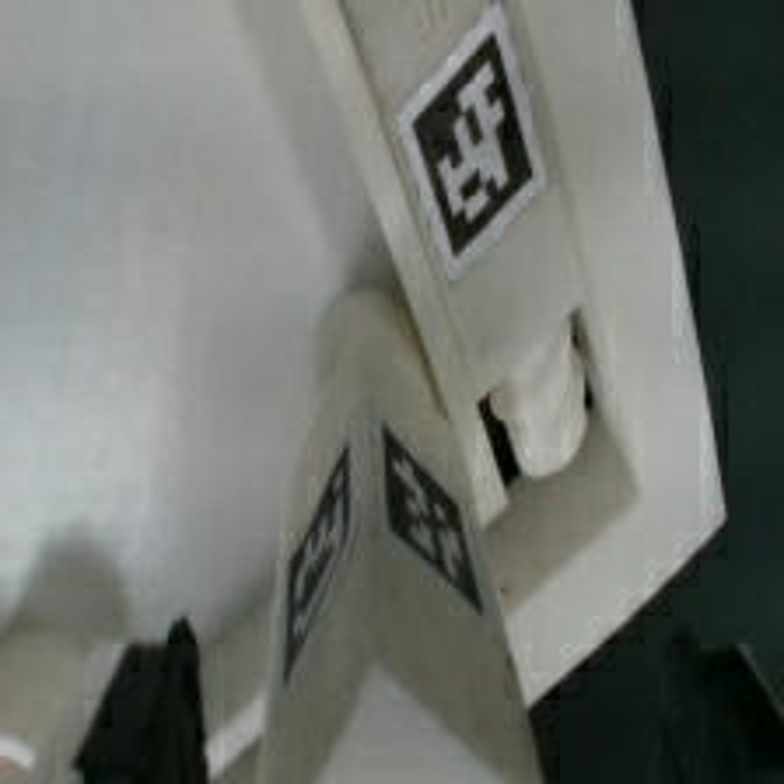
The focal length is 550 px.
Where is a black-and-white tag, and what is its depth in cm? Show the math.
Pixel: (470, 138)
Edge pixels: (411, 158), (533, 126)
Size in the image = sqrt((533 - 411)^2 + (158 - 126)^2) = 126 px
True size ≈ 2.6 cm
Distance from the camera = focal length * true size / size in the image = 550 * 2.6 / 126 = 11.3 cm
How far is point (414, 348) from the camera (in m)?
0.14
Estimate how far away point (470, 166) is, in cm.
12.0
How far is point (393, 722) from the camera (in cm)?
7.0
